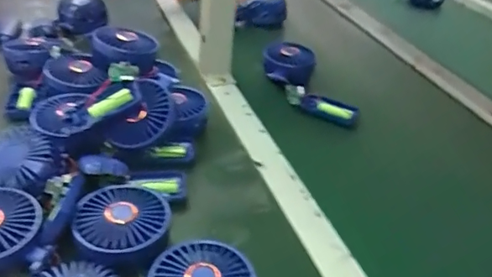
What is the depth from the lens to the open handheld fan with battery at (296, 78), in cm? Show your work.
Edges: (274, 42), (346, 127)
Physical size parallel to the image plane: about 17.5 cm
Apparent size = sqrt((346 - 274)^2 + (127 - 42)^2) = 111 px
Focal length: about 480 px
Depth = focal length * physical size / apparent size = 480 * 17.5 / 111 = 75.7 cm
